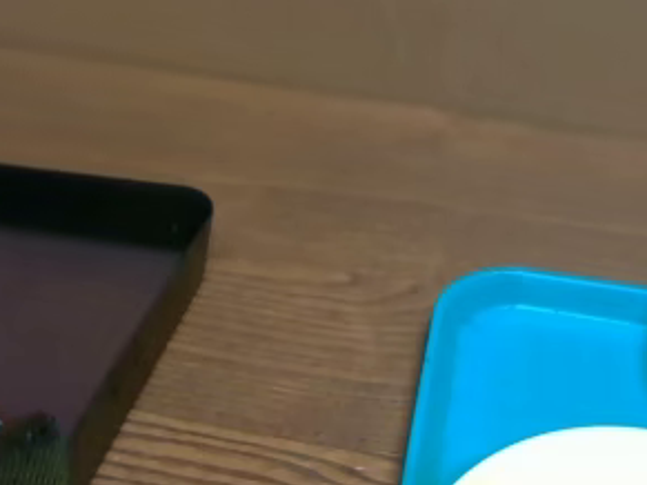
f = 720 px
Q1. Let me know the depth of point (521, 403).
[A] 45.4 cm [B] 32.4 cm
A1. B

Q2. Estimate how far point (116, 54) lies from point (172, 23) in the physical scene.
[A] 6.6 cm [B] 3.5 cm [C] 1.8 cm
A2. A

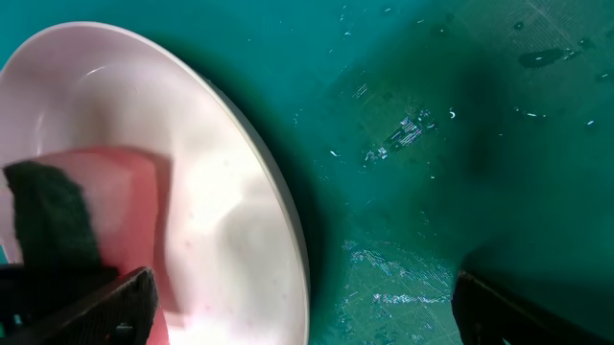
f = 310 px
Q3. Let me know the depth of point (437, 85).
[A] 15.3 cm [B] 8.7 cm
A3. B

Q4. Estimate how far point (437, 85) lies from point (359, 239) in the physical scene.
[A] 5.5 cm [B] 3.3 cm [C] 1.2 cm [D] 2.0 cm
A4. A

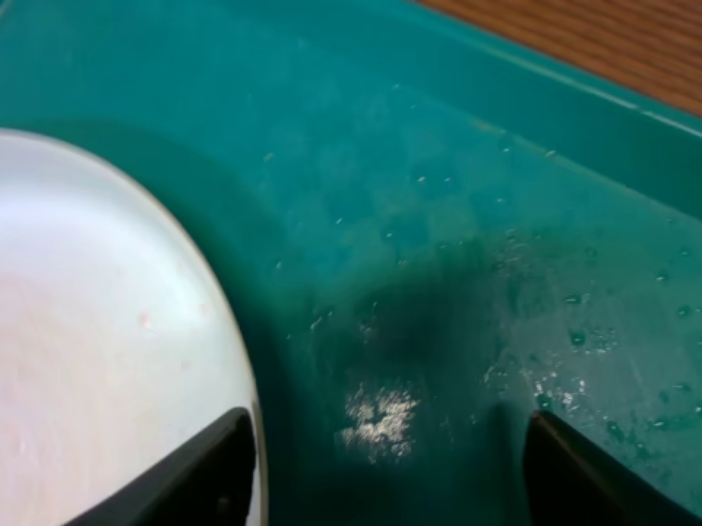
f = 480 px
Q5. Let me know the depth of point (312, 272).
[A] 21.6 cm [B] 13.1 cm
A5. B

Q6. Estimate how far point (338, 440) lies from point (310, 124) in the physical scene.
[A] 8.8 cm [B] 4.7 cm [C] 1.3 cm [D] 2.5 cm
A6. A

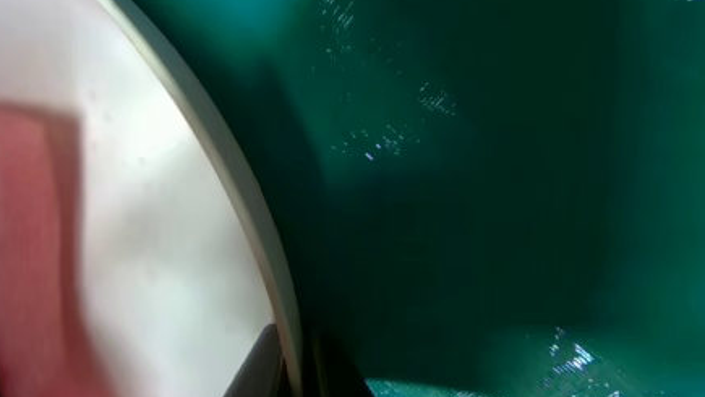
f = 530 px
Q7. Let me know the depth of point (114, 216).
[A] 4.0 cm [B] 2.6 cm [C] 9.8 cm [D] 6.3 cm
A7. C

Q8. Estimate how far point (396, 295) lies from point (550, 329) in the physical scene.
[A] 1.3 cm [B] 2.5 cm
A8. B

